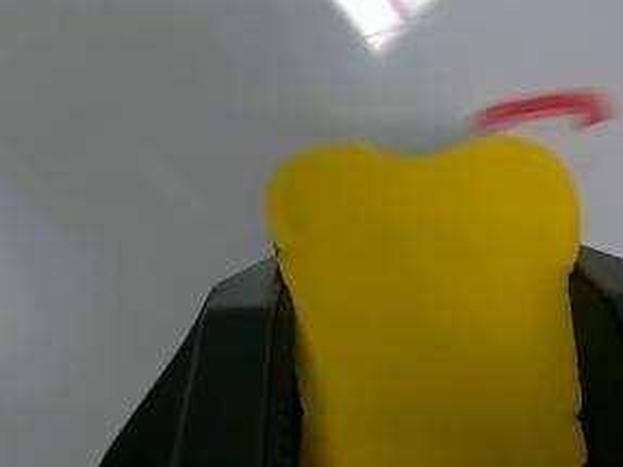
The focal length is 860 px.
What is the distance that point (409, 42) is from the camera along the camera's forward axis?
4.63 inches

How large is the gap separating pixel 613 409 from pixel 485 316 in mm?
15

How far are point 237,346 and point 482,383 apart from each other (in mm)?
23

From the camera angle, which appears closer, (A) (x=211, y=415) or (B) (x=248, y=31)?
(A) (x=211, y=415)

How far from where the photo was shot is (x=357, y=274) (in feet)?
0.27

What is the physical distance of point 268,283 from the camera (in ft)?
0.28

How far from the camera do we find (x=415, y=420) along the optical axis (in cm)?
7.8

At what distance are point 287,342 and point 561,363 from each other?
0.03 metres

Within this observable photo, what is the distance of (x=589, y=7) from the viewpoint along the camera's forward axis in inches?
4.55

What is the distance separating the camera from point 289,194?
0.285ft

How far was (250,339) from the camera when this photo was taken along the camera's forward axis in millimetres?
75

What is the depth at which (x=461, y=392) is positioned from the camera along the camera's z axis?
7.9 cm

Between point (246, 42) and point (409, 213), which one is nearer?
point (409, 213)

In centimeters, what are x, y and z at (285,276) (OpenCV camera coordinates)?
(-0.2, 0.4, 8.4)

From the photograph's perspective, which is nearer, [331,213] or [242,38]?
[331,213]

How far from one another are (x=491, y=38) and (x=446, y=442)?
6.2 centimetres

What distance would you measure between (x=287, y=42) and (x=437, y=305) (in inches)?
2.05

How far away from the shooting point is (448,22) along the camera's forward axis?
0.385 feet

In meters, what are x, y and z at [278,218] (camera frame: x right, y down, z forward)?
(-0.003, -0.002, 0.086)

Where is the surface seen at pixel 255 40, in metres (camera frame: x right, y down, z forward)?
(-0.008, -0.027, 0.119)

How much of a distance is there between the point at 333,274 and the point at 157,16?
0.184 ft
